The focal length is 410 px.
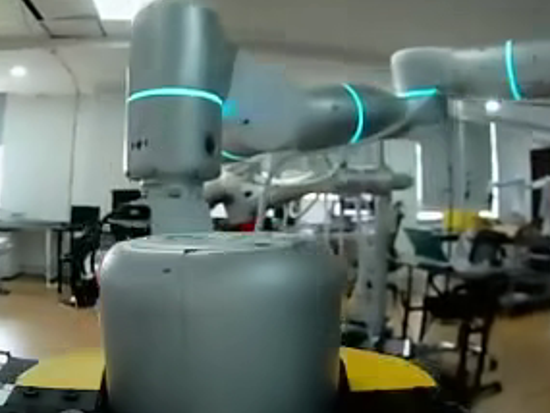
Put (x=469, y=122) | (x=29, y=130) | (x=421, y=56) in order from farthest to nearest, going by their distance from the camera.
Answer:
(x=469, y=122)
(x=29, y=130)
(x=421, y=56)

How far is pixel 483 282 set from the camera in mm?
2206

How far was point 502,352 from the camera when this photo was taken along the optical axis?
2477mm

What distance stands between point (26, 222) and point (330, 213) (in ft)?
12.006

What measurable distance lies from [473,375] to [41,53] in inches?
178.95

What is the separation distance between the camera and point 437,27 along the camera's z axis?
326.4cm

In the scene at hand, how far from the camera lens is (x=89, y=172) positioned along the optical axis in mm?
4354

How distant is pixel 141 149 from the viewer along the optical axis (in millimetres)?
349

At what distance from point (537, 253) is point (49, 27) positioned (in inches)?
235.52

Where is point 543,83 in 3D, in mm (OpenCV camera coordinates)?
(419, -177, 511)

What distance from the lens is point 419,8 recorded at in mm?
2931

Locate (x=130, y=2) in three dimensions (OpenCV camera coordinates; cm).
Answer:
(-111.7, -160.0, 277.9)

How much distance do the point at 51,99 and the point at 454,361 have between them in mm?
4807

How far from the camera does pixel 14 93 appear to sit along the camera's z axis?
4060 millimetres

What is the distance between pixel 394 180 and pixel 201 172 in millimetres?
1751

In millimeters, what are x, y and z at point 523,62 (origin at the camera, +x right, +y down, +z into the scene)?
(392, -211, 520)

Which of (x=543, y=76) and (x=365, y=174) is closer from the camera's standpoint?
(x=543, y=76)

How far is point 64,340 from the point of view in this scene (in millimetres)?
2670

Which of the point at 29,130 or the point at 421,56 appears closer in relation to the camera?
the point at 421,56

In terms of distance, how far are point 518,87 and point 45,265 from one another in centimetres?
505.8

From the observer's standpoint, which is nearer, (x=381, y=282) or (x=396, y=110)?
(x=396, y=110)

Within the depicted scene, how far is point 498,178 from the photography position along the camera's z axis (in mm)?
4761

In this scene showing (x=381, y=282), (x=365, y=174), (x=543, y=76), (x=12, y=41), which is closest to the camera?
(x=543, y=76)
